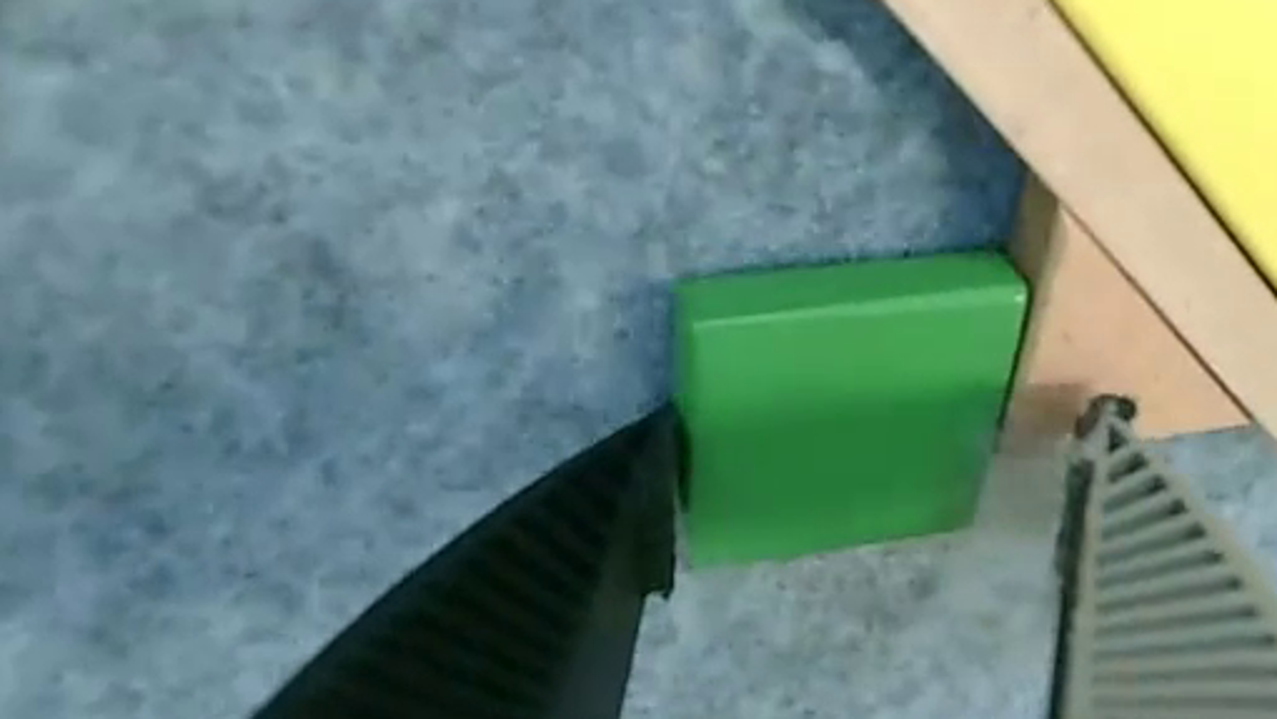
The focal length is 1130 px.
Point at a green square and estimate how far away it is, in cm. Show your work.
Pixel: (842, 387)
Edges: (684, 421), (1006, 394)
Span in pixels = √((1006 - 684)² + (421 - 394)²) = 323 px
Actual span ≈ 3.5 cm
Depth = focal length × actual span / span in pixels = 1130 × 3.5 / 323 = 12.2 cm
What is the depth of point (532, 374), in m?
0.12
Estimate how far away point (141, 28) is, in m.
0.09
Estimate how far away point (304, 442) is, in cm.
11.6
